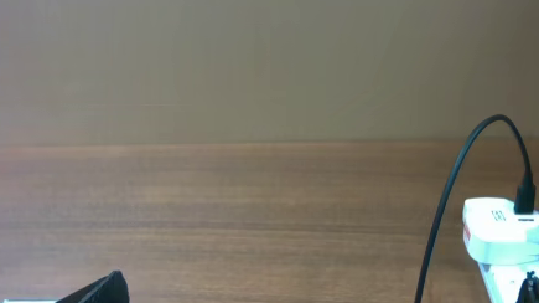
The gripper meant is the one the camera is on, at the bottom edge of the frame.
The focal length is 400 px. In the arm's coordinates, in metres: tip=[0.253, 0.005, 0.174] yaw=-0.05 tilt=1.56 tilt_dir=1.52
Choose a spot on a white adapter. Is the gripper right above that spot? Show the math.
White adapter: pixel (508, 237)
Spot straight below the gripper: below the image
Gap right in the image ~ 0.141 m
Gap up in the image ~ 0.188 m
Image right, in the arm's axes = (cos(yaw), sin(yaw)) = (cos(-0.05), sin(-0.05)) = (0.999, -0.050)
Image up, in the arm's axes = (-sin(yaw), cos(yaw)) = (0.050, 0.999)
Move = gap right * image right + gap up * image up = 0.141 * (0.999, -0.050) + 0.188 * (0.050, 0.999) = (0.150, 0.181) m
Goal = tip + move = (0.253, 0.005) + (0.150, 0.181) = (0.403, 0.186) m
Distance to move = sqrt(0.150**2 + 0.181**2) = 0.235 m
Lined up (within 0.02 m)? 0.235 >= 0.02, so no
